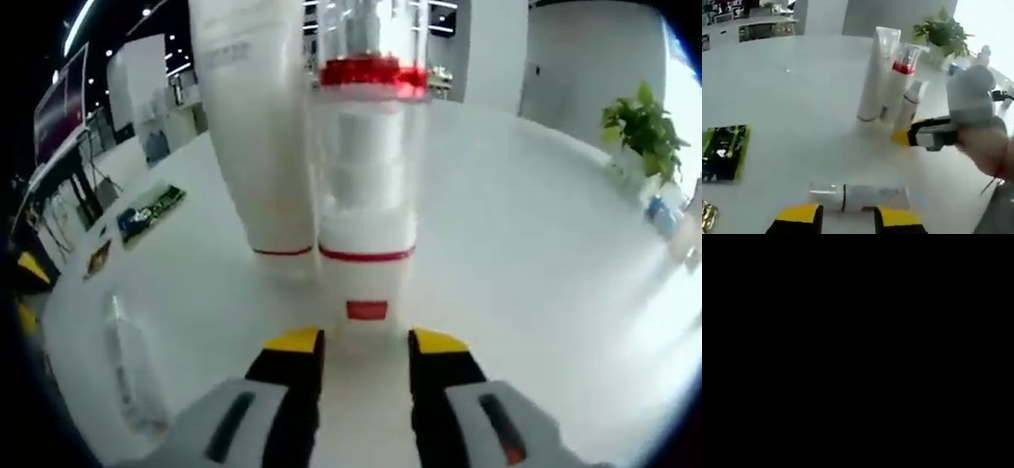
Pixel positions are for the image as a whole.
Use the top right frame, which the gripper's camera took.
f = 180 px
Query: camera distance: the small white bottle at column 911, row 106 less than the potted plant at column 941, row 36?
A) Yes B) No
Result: A) Yes
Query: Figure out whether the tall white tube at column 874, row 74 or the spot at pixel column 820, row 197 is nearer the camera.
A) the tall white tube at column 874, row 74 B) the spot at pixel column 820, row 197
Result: B) the spot at pixel column 820, row 197
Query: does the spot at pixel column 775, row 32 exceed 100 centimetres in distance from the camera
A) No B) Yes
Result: B) Yes
